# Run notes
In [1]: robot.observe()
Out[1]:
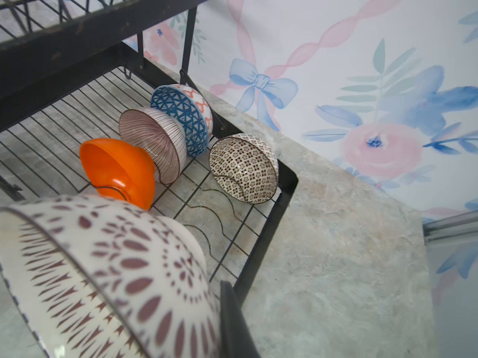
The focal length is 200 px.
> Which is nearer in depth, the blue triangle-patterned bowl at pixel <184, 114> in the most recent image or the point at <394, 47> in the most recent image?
The blue triangle-patterned bowl at pixel <184, 114> in the most recent image
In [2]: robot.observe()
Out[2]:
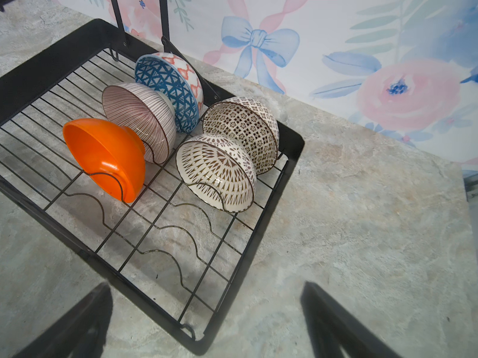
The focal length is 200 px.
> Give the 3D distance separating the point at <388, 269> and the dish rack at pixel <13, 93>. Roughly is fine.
614 millimetres
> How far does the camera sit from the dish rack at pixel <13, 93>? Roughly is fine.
247 millimetres
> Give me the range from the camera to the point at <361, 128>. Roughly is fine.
452 millimetres
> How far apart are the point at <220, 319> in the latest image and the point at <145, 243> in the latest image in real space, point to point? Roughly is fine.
140 millimetres
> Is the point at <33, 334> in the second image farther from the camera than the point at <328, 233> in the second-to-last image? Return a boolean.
False
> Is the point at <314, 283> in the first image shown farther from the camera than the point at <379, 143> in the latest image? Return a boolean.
False
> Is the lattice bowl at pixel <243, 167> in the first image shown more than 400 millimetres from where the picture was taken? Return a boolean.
False
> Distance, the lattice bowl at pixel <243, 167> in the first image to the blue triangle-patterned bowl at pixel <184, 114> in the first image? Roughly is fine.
118 millimetres
